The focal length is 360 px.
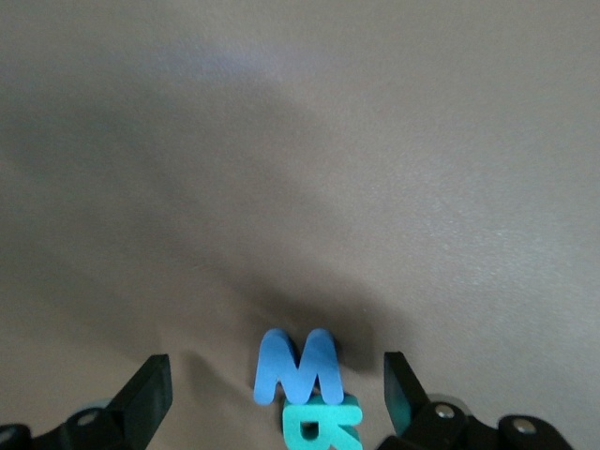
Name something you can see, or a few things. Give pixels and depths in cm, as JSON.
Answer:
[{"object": "teal letter", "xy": [321, 425], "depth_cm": 15.7}]

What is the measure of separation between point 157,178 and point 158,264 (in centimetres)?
3.8

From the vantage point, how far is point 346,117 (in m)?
0.148

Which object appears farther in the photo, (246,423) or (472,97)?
(246,423)

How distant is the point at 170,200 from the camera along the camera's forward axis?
156 mm

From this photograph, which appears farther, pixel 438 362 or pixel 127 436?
pixel 438 362

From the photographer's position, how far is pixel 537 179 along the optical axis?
0.147 meters

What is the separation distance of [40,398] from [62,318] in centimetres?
4.3

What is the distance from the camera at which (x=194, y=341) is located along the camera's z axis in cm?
16.4

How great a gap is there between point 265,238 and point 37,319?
0.375 feet

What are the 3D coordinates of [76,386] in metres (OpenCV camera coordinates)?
(-0.107, 0.076, 0.170)

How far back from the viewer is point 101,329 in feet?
0.544

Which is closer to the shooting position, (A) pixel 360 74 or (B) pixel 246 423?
(A) pixel 360 74

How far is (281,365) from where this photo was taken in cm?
15.6

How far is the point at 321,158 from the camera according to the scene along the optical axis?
15.1 cm

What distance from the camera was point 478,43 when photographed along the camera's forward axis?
142 mm

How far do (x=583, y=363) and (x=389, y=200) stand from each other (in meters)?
0.111

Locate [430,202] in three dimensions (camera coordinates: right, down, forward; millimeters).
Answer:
(53, -10, 150)
